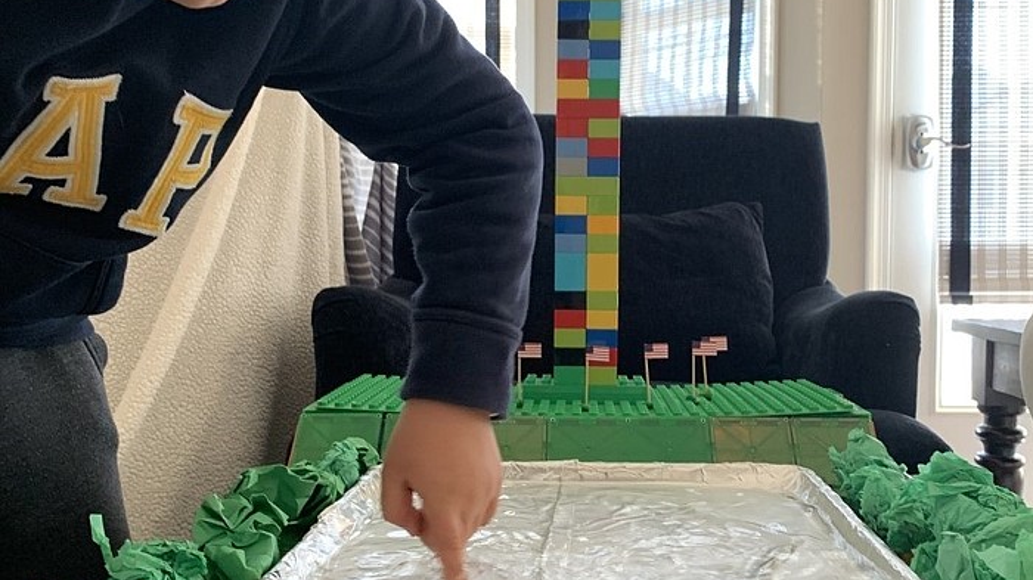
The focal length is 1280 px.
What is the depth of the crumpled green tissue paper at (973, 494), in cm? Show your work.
Endpoints: (923, 509), (1032, 509)
Physical span ≈ 7.5 cm
Span in pixels = 1032 - 923 = 109 px
Distance from the camera = focal length * physical span / span in pixels = 1280 * 7.5 / 109 = 88.1 cm
